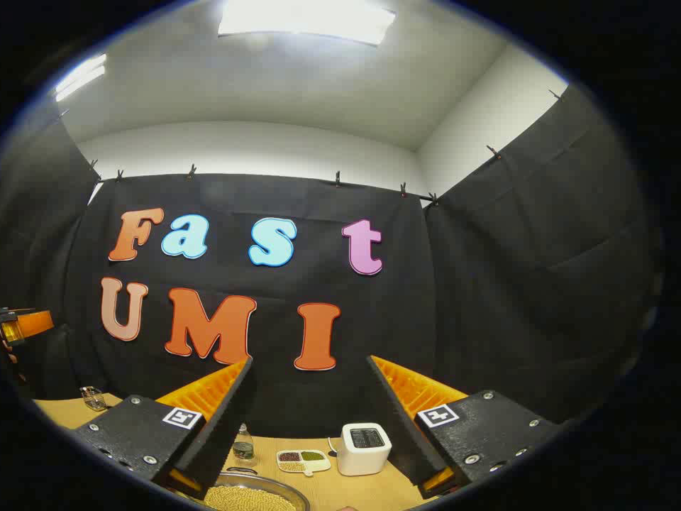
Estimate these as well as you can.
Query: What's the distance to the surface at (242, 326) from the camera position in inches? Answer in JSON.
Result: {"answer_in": 24.3}
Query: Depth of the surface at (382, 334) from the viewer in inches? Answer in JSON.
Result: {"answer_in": 28.9}
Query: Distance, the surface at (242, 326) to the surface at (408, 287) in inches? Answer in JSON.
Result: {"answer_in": 22.7}
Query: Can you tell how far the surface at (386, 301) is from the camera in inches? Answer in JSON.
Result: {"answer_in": 30.5}
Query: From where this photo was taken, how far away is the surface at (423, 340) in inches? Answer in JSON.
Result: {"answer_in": 30.3}
